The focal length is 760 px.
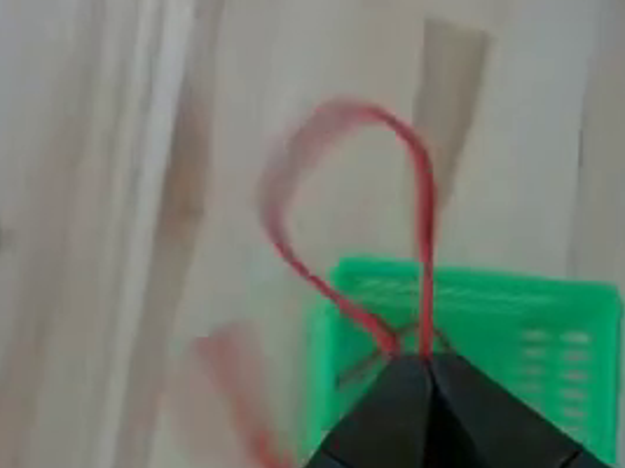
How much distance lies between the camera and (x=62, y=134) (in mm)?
273

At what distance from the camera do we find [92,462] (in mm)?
266

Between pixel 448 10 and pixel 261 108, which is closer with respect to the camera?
pixel 261 108

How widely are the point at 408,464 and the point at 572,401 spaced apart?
0.23m

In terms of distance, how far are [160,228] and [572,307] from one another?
6.04 inches

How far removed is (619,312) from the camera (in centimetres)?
26.5

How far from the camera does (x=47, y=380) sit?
0.26m

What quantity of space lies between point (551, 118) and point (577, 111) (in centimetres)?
1.4

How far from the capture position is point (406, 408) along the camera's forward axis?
8.4 cm

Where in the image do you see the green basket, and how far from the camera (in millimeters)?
(534,340), 303 millimeters

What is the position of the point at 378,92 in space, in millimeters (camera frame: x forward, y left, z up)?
(309, -27, 57)

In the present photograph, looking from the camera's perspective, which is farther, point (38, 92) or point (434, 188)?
point (434, 188)

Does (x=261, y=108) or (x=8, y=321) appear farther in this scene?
(x=261, y=108)

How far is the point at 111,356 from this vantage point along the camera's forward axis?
271 millimetres

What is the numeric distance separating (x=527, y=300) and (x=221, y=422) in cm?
12.1

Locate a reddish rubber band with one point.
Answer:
(363, 232)

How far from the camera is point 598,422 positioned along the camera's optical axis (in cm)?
26.6

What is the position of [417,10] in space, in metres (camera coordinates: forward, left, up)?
(0.317, -0.044, 0.093)

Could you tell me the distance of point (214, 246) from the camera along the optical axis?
284 millimetres
